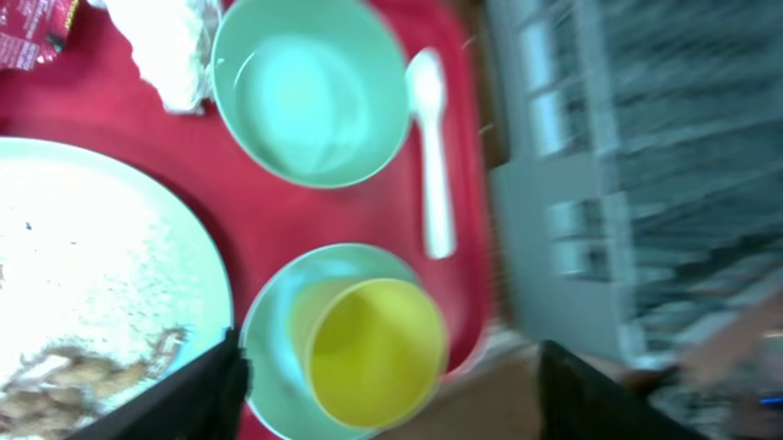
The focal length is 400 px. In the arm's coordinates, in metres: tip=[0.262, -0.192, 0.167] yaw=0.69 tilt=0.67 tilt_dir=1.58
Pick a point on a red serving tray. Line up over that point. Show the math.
Red serving tray: pixel (80, 103)
Spot straight below the gripper: (266, 283)
Offset right in the image ~ -0.101 m
Offset up in the image ~ 0.101 m
Image right, in the arm's axes = (cos(yaw), sin(yaw)) = (cos(0.69), sin(0.69)) = (0.771, 0.637)
Image up, in the arm's axes = (-sin(yaw), cos(yaw)) = (-0.637, 0.771)
Move = offset right * image right + offset up * image up = -0.101 * (0.771, 0.637) + 0.101 * (-0.637, 0.771) = (-0.142, 0.014) m
New position = tip + move = (0.262, -0.192) + (-0.142, 0.014) = (0.120, -0.178) m
Distance to move = sqrt((-0.142)**2 + 0.014**2) = 0.143 m
Lined up already (within 0.02 m)? 0.143 >= 0.02, so no
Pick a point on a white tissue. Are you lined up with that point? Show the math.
White tissue: pixel (166, 26)
Spot straight below the gripper: (266, 283)
Offset right in the image ~ -0.059 m
Offset up in the image ~ 0.139 m
Image right, in the arm's axes = (cos(yaw), sin(yaw)) = (cos(0.69), sin(0.69)) = (0.771, 0.637)
Image up, in the arm's axes = (-sin(yaw), cos(yaw)) = (-0.637, 0.771)
Move = offset right * image right + offset up * image up = -0.059 * (0.771, 0.637) + 0.139 * (-0.637, 0.771) = (-0.134, 0.070) m
New position = tip + move = (0.262, -0.192) + (-0.134, 0.070) = (0.128, -0.122) m
Distance to move = sqrt((-0.134)**2 + 0.070**2) = 0.151 m
Lined up (within 0.02 m)? 0.151 >= 0.02, so no
